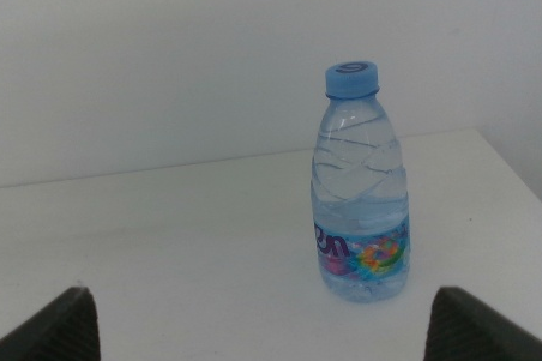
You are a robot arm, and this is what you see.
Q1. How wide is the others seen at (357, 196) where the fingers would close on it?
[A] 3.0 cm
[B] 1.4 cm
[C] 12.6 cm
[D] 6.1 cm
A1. [D] 6.1 cm

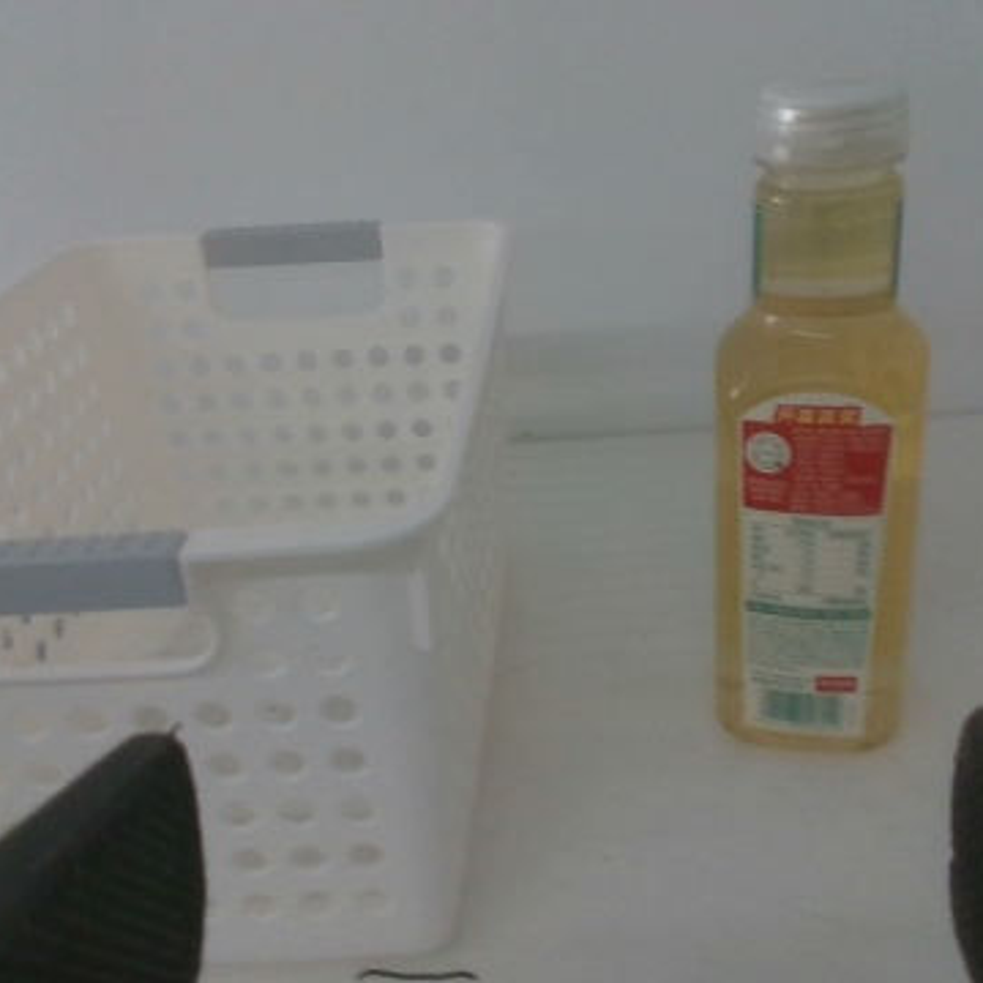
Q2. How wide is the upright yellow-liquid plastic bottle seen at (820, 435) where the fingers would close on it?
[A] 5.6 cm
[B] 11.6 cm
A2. [A] 5.6 cm

